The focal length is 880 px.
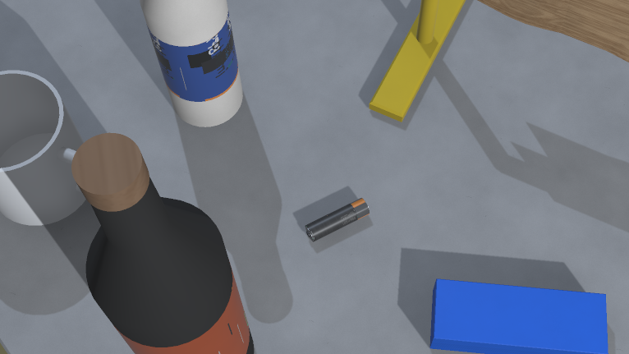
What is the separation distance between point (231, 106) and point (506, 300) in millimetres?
269

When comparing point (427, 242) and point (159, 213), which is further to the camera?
point (427, 242)

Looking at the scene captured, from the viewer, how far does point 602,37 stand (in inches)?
25.00

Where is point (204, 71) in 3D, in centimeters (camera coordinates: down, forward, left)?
(-7.9, 66.3, 8.2)

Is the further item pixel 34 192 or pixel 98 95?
pixel 98 95

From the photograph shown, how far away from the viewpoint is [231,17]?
784mm

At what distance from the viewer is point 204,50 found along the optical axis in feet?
2.105

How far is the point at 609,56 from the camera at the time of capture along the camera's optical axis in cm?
75.8

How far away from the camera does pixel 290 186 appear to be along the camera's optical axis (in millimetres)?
709

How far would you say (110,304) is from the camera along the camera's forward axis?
46.2 centimetres

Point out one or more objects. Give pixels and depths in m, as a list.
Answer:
- mug (15,135): 0.720 m
- battery (337,219): 0.679 m
- bottle (161,273): 0.442 m
- block (519,321): 0.626 m

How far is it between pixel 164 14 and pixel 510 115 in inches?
11.83

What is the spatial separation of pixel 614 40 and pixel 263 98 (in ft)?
0.934

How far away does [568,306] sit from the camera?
2.066 ft

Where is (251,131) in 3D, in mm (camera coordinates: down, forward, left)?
(-38, 732, 52)

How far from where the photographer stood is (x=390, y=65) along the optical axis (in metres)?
0.746

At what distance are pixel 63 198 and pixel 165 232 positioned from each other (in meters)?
0.273
